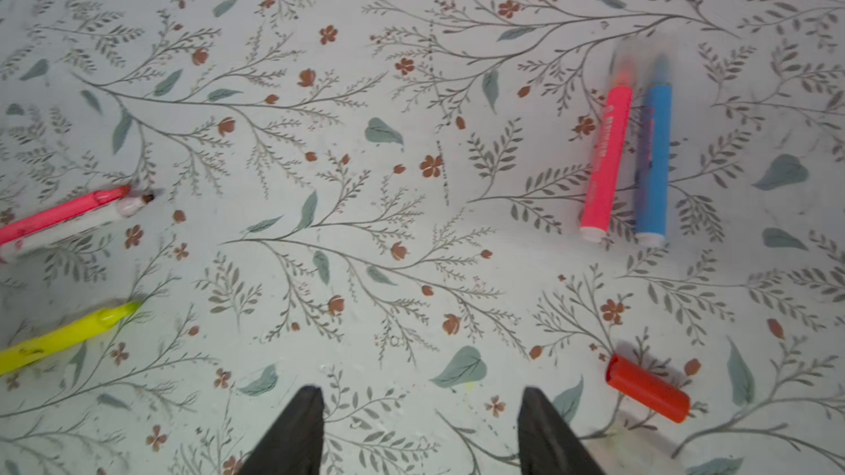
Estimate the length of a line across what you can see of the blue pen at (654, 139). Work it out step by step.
Physical size ≈ 12.7 cm
Edges: (649, 246), (658, 57)
Apparent size = √((658 - 649)² + (246 - 57)²) = 189 px
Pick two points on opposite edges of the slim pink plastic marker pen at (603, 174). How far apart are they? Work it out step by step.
Physical size ≈ 10.0 cm
Edges: (591, 241), (621, 84)
Apparent size = √((621 - 591)² + (241 - 84)²) = 160 px
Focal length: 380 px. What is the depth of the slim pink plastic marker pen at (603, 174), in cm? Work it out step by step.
Distance from the camera = focal length · physical size / apparent size = 380 · 10.0 / 160 = 23.8 cm
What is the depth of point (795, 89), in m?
0.245
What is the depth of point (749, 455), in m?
0.198
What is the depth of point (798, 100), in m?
0.242
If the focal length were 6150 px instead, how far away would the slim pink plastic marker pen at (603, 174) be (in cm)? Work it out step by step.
Distance from the camera = focal length · physical size / apparent size = 6150 · 10.0 / 160 = 384.4 cm
